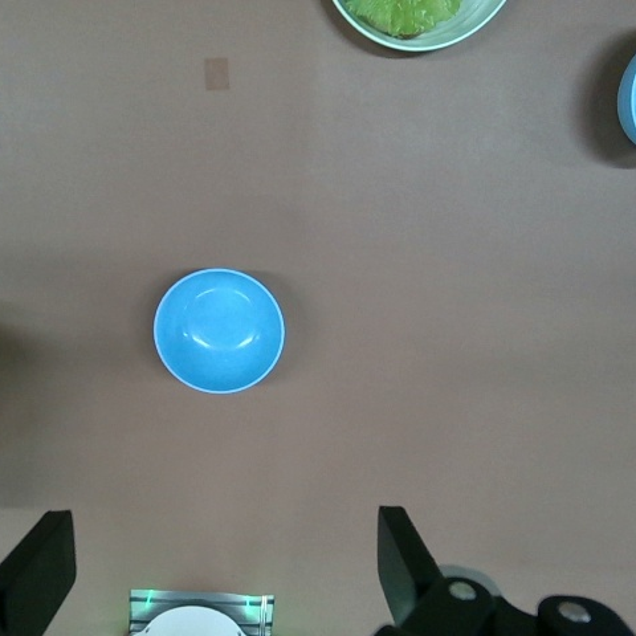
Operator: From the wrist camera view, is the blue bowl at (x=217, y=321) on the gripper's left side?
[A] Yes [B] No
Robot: A
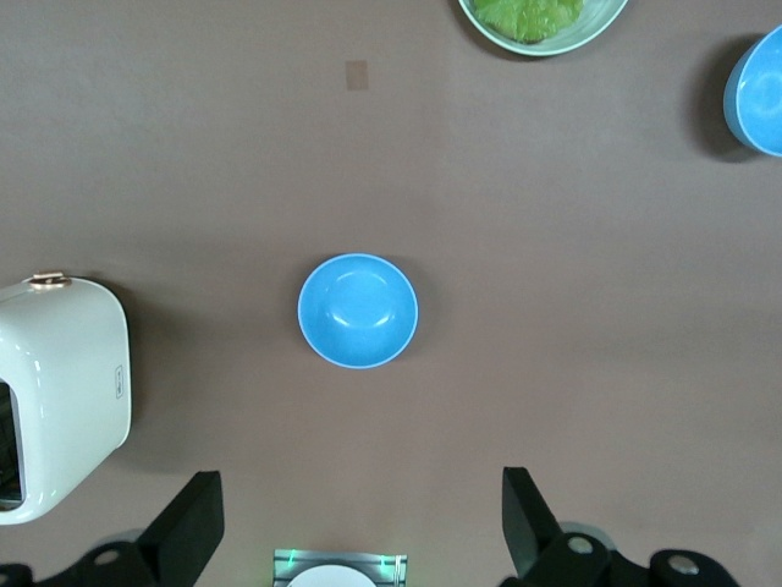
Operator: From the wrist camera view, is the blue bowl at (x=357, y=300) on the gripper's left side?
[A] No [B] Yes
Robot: B
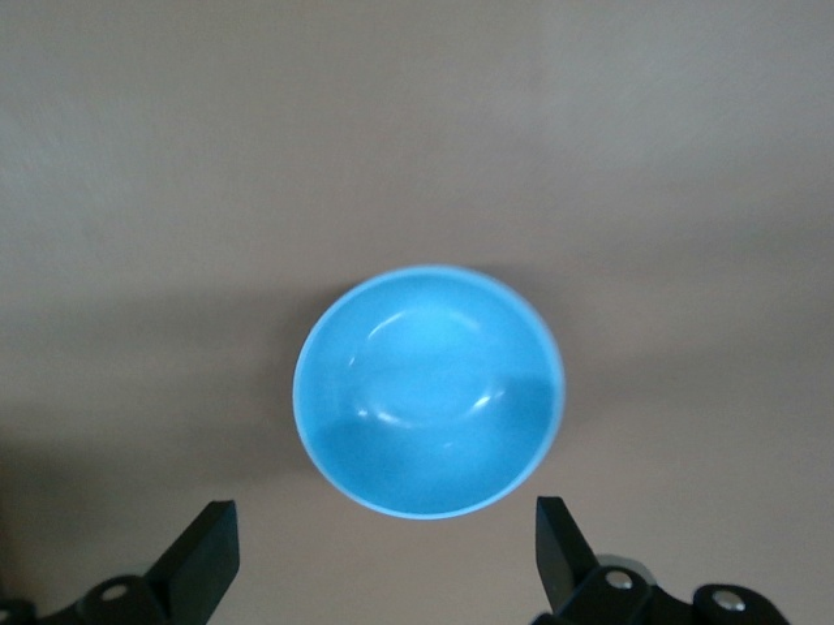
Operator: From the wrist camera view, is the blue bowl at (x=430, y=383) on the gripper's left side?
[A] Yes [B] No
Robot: B
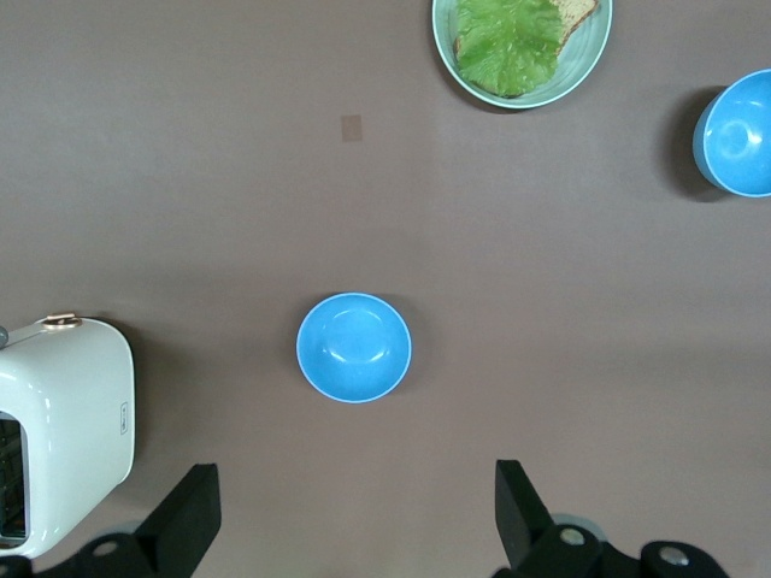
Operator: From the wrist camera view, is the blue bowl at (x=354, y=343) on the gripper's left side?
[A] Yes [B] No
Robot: A
